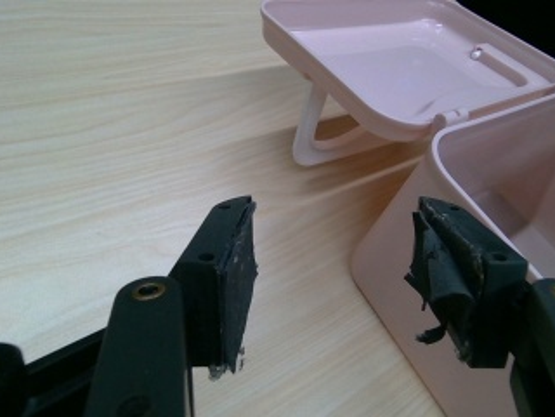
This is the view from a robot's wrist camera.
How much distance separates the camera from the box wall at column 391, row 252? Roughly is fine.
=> 225 millimetres
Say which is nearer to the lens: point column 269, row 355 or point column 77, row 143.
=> Point column 269, row 355
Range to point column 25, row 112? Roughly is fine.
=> 294 millimetres
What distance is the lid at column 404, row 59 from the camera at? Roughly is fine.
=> 299 millimetres
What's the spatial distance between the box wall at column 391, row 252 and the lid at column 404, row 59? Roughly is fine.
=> 169 millimetres
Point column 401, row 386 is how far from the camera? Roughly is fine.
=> 237 millimetres
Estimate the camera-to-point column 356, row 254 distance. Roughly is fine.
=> 263 millimetres
